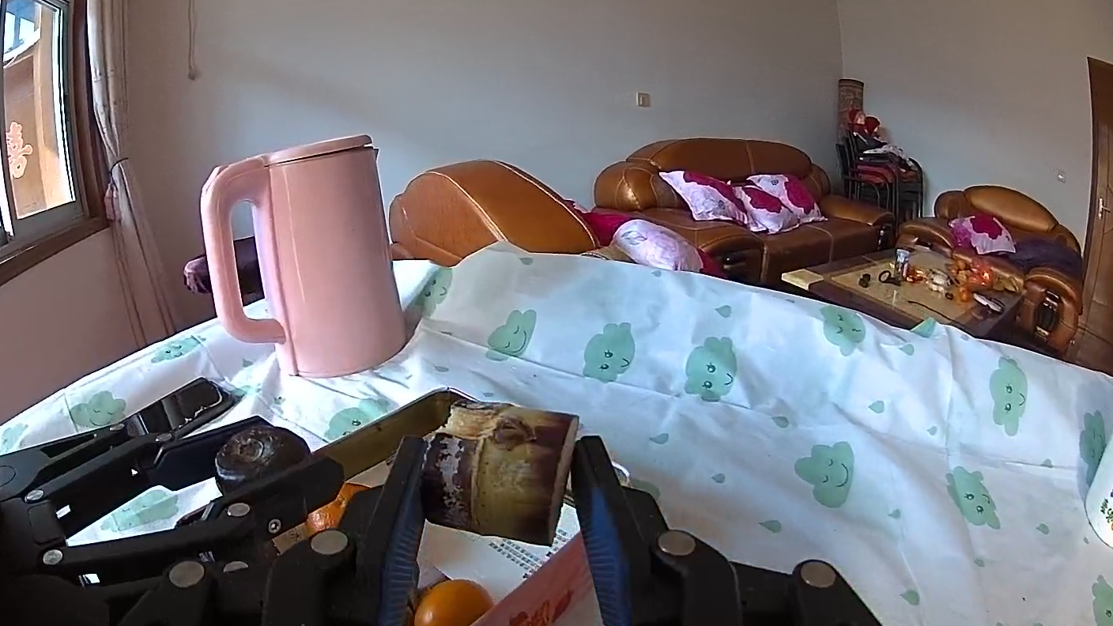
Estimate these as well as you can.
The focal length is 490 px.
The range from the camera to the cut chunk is 3.9 inches.
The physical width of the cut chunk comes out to 1.3 inches.
